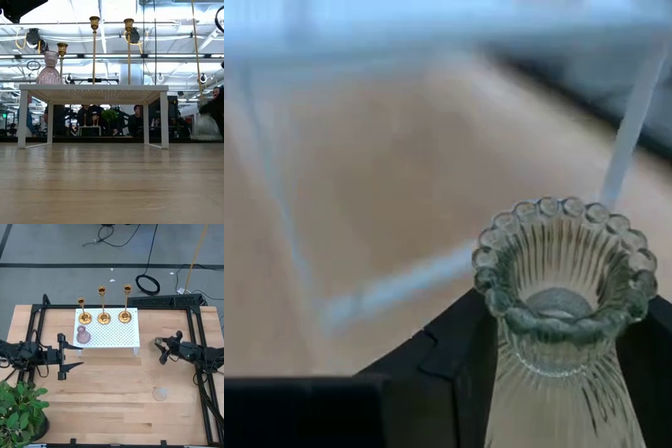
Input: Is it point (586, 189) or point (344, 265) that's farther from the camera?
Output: point (586, 189)
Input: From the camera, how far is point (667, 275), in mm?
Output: approximately 233 millimeters
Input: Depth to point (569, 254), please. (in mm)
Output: approximately 98 millimeters
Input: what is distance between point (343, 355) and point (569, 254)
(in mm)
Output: approximately 139 millimeters
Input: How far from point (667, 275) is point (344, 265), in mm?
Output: approximately 196 millimeters
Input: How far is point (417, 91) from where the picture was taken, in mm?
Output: approximately 439 millimeters
